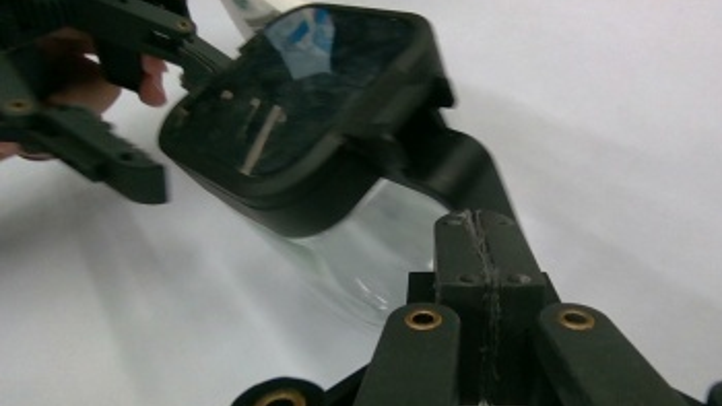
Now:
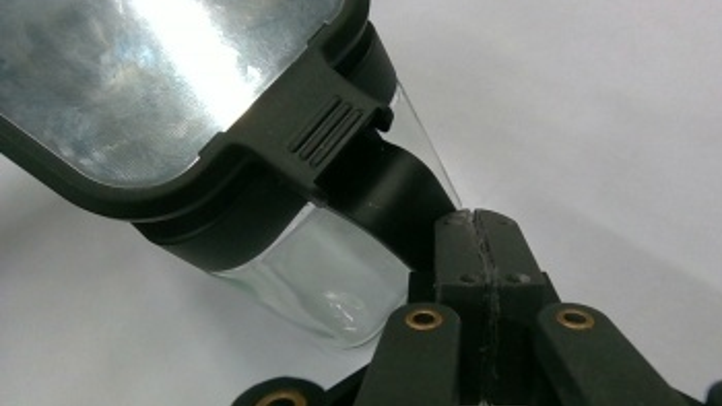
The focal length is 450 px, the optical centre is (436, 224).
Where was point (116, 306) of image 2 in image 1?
[153, 292]
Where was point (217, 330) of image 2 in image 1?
[256, 312]
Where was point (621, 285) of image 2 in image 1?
[630, 268]
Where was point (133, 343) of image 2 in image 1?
[172, 325]
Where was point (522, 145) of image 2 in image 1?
[538, 151]
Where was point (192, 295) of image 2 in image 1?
[230, 282]
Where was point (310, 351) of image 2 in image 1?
[348, 329]
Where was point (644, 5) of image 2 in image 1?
[643, 34]
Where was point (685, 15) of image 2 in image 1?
[679, 44]
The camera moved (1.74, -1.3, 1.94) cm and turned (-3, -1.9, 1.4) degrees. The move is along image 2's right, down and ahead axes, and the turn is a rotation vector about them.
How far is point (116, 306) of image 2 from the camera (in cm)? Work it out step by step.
Match in image 1: (153, 292)
Lens distortion: small
Without the rotation = (153, 292) rotated by (3, 1.9, -1.4) degrees = (177, 273)
Shift in x = 177 - 116 = 61 px
Pixels from centre = 177 - 436 = -259 px
Depth = (focal length * move right - pixels from centre * move ahead) / shift = (450 * 1.74 - (-259) * 1.94) / 61 = (783 - (-502.46)) / 61 = 1285.46 / 61 = 21.1 cm
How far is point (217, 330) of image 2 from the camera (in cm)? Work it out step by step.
Match in image 1: (256, 312)
Lens distortion: small
Without the rotation = (256, 312) rotated by (3, 1.9, -1.4) degrees = (276, 291)
Shift in x = 276 - 217 = 59 px
Pixels from centre = 276 - 436 = -160 px
Depth = (focal length * move right - pixels from centre * move ahead) / shift = (450 * 1.74 - (-160) * 1.94) / 59 = (783 - (-310.4)) / 59 = 1093.4 / 59 = 18.5 cm
